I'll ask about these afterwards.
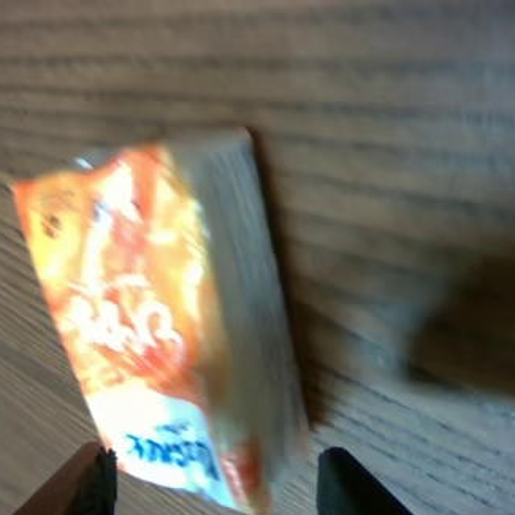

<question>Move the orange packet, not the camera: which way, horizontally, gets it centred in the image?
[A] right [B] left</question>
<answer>[A] right</answer>
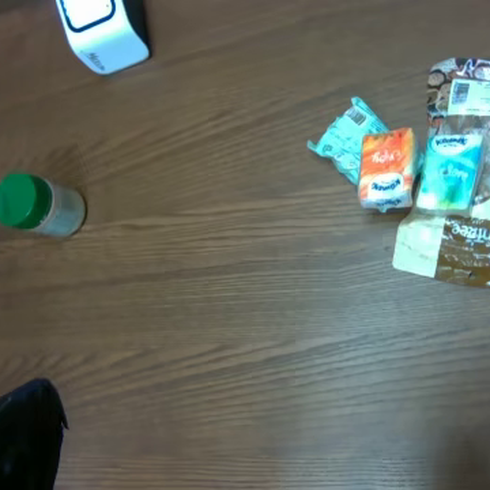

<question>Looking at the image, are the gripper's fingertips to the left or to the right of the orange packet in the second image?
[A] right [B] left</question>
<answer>[B] left</answer>
